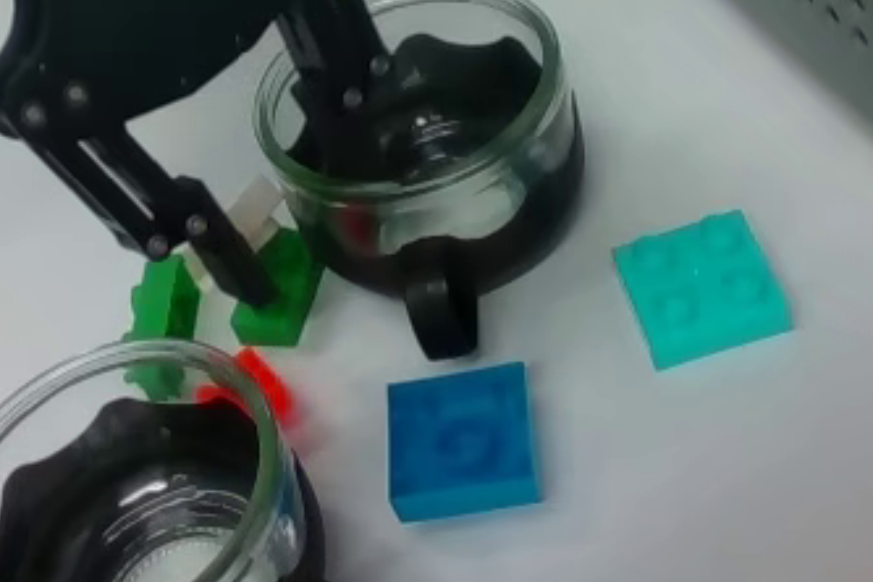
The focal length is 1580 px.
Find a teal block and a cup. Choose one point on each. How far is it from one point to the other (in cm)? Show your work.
Teal block: at (703, 292), depth ≈ 36.1 cm
Cup: at (121, 541), depth ≈ 36.1 cm
Difference across the image ≈ 14.4 cm
Depth difference = 36.1 - 36.1 = 0.0 cm
Straight-line distance = √(difference across the image² + depth difference²) = √(14.4² + 0.0²) = 14.4 cm
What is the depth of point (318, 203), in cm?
37.5
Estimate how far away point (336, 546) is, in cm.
35.4
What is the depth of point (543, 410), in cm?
36.3
